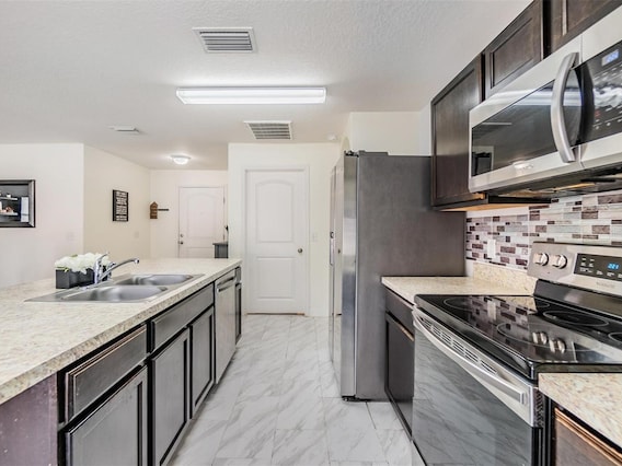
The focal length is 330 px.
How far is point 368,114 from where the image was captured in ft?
10.7

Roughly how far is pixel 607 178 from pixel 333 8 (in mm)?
1457

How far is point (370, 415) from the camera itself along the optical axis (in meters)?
2.18

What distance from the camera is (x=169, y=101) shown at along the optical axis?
2.92 metres

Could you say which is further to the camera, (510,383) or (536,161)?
(536,161)

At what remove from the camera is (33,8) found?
1.67 metres

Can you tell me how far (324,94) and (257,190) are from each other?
7.01 ft

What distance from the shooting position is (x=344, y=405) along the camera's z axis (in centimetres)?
229

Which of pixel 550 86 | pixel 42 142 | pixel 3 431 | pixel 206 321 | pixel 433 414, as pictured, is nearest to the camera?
pixel 3 431

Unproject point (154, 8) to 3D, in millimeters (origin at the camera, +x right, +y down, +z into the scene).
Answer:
(-818, -1176, 1693)

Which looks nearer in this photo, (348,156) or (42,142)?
(348,156)

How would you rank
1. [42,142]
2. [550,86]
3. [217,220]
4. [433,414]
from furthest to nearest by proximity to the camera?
[217,220]
[42,142]
[433,414]
[550,86]

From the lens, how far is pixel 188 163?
5779mm

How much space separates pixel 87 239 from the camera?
4.51m

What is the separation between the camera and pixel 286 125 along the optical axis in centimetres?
362

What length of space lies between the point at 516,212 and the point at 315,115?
83.1 inches

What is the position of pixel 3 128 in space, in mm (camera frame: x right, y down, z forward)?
(-3595, -1223, 3710)

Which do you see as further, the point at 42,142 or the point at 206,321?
the point at 42,142

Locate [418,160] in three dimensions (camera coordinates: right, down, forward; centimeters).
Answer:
(74, -50, 231)

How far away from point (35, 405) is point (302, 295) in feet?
12.8

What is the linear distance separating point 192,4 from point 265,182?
2.92 metres

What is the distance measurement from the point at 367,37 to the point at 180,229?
5.34 m

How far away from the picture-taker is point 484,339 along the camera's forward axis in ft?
3.41
